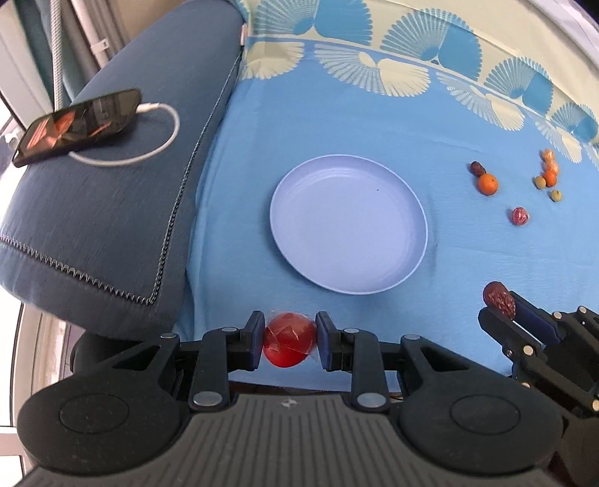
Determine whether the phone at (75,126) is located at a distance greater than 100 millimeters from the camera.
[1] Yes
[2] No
1
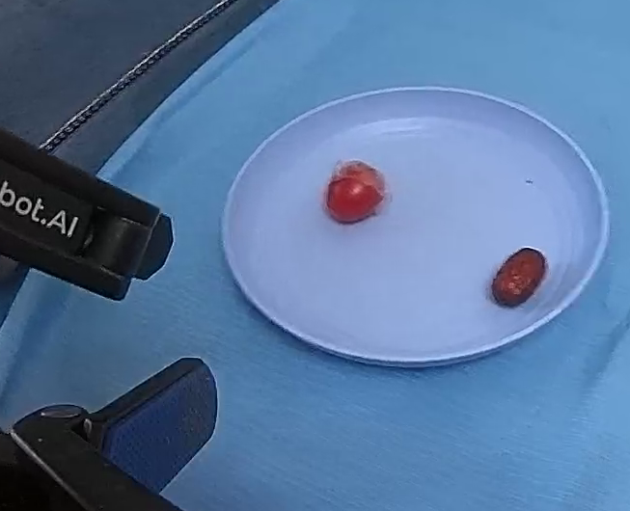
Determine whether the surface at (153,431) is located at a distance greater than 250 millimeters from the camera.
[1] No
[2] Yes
1
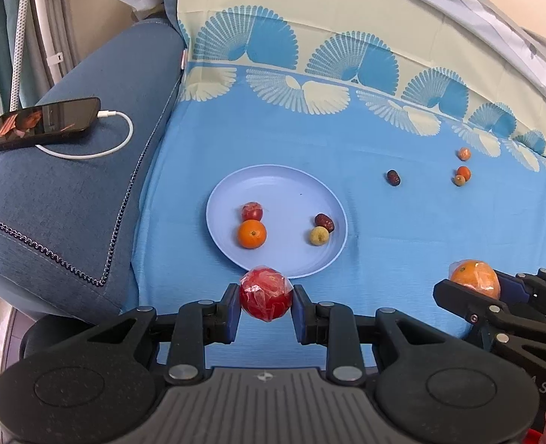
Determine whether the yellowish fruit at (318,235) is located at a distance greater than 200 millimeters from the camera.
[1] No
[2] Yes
2
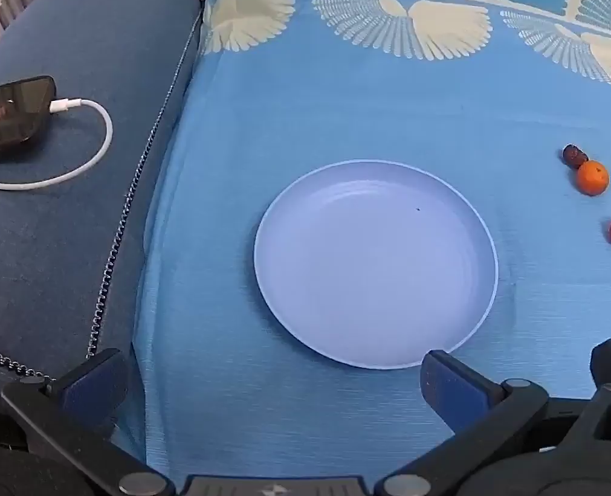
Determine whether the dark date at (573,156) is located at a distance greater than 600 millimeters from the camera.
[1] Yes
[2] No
2
